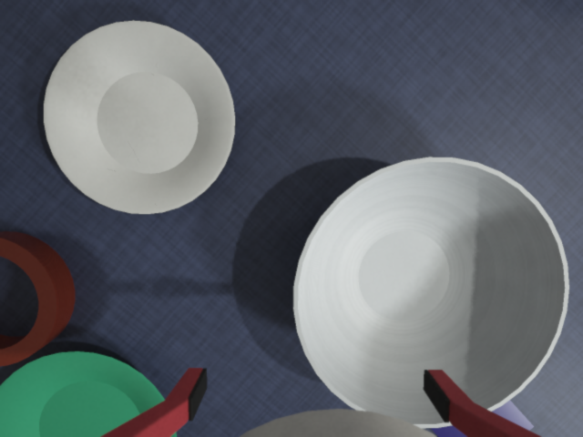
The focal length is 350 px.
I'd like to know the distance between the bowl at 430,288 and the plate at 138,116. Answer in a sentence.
Measured in 3D, the distance from the bowl at 430,288 to the plate at 138,116 is 27.7 cm.
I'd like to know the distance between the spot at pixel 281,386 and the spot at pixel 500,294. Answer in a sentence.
Measured in 3D, the distance from the spot at pixel 281,386 to the spot at pixel 500,294 is 19.9 cm.
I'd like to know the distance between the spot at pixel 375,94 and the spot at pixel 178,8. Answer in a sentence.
Measured in 3D, the distance from the spot at pixel 375,94 to the spot at pixel 178,8 is 16.8 cm.
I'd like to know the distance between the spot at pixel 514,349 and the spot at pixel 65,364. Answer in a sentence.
Measured in 3D, the distance from the spot at pixel 514,349 to the spot at pixel 65,364 is 35.3 cm.
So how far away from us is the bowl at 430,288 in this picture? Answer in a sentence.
The camera is separated from the bowl at 430,288 by 29.5 cm.
